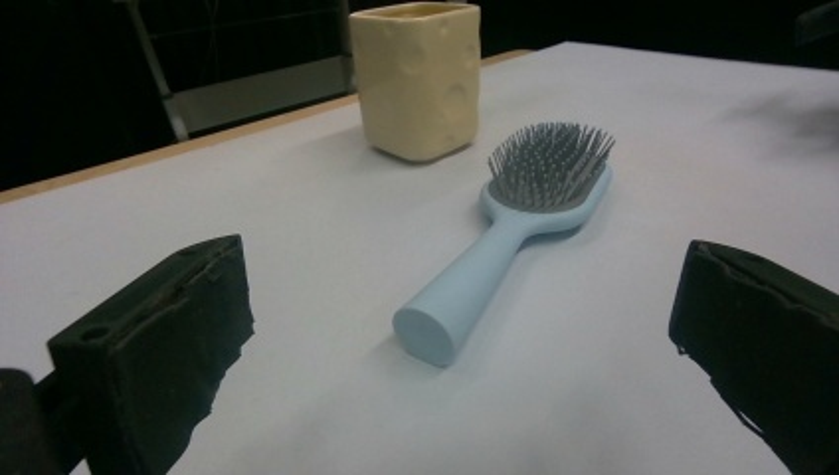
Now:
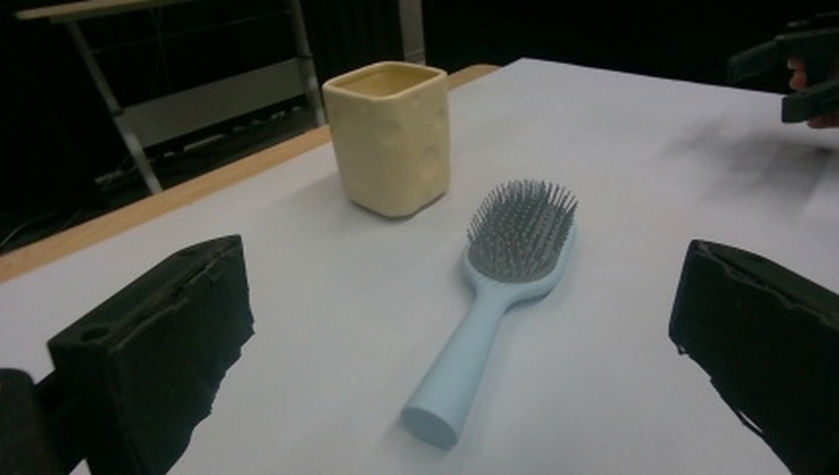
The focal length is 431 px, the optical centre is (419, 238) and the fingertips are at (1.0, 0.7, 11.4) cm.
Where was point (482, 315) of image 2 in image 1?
[496, 238]
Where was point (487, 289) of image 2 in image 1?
[505, 218]
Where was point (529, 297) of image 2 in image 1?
[552, 231]
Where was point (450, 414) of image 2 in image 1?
[449, 322]
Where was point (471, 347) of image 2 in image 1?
[481, 264]
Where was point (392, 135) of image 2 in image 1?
[416, 62]
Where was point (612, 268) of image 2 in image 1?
[649, 214]
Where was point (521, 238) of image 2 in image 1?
[547, 170]
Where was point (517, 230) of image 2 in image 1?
[543, 163]
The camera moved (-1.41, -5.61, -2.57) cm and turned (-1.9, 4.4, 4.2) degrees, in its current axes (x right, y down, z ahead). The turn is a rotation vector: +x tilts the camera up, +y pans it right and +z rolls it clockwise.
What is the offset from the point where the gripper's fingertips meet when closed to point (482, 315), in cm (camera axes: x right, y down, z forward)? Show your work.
Same point in image 1: (496, 238)
Lens distortion: small
With the camera's turn undone = (496, 238) rotated by (1.9, -4.4, -4.2) degrees = (462, 219)
Shift in y = 219 - 315 = -96 px
Pixels from centre = 219 - 238 = -19 px
Depth = (focal length · move down - pixels from centre · move ahead) / shift = (431 · (-5.61) - (-19) · (-2.57)) / (-96) = (-2417.91 - 48.83) / (-96) = -2466.74 / (-96) = 25.7 cm
Right of the camera = (x - centre x) · depth / focal length = (482 - 419) · 25.7 / 431 = 3.8 cm
Down from the camera = (y - centre y) · depth / focal length = (315 - 238) · 25.7 / 431 = 4.6 cm
From the fingertips = (right, down, depth) - fingertips = (3.8, 4.6, 25.7) - (1.0, 0.7, 11.4) = (2.8, 3.9, 14.3) cm
Between the fingers? no
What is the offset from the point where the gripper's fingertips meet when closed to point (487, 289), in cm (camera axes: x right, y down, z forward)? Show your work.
Same point in image 1: (505, 218)
Lens distortion: small
With the camera's turn undone = (505, 218) rotated by (1.9, -4.4, -4.2) degrees = (469, 199)
Shift in y = 199 - 289 = -90 px
Pixels from centre = 199 - 238 = -39 px
Depth = (focal length · move down - pixels from centre · move ahead) / shift = (431 · (-5.61) - (-39) · (-2.57)) / (-90) = (-2417.91 - 100.23) / (-90) = -2518.14 / (-90) = 28.0 cm
Right of the camera = (x - centre x) · depth / focal length = (487 - 419) · 28.0 / 431 = 4.4 cm
Down from the camera = (y - centre y) · depth / focal length = (289 - 238) · 28.0 / 431 = 3.3 cm
From the fingertips = (right, down, depth) - fingertips = (4.4, 3.3, 28.0) - (1.0, 0.7, 11.4) = (3.4, 2.6, 16.6) cm
Between the fingers? no
